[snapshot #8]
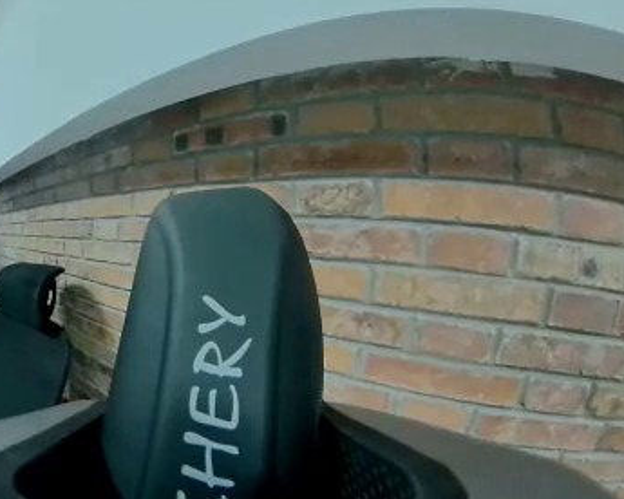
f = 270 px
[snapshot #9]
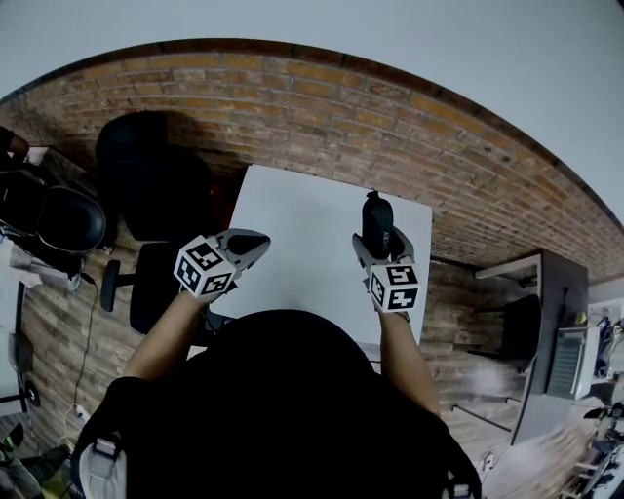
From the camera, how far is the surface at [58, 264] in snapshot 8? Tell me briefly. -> Estimated at 62.0 centimeters.
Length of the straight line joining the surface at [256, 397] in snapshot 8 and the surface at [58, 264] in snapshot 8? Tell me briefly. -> Close to 96.0 centimeters.
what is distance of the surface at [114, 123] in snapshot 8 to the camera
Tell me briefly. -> Roughly 44.1 centimeters from the viewpoint.
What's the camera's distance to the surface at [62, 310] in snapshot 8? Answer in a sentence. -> The surface at [62, 310] in snapshot 8 sits about 63.1 centimeters away.
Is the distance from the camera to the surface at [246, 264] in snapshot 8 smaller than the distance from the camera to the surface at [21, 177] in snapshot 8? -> Yep.
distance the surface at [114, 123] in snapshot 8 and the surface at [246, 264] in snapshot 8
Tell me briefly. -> Around 58.1 centimeters, point to point.
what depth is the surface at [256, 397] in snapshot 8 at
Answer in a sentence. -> It's roughly 6.3 centimeters from the lens.
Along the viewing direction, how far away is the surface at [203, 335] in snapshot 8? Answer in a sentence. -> It's roughly 6.8 centimeters from the lens.
